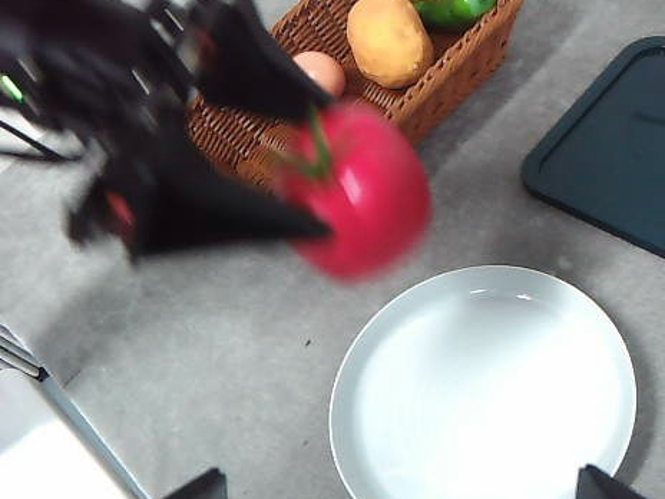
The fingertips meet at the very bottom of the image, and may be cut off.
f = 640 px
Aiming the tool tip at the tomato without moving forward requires two centimetres left and three centimetres up.
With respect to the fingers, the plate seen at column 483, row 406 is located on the right.
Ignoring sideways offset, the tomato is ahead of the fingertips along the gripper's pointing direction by sixteen centimetres.
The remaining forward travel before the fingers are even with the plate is twenty-five centimetres.
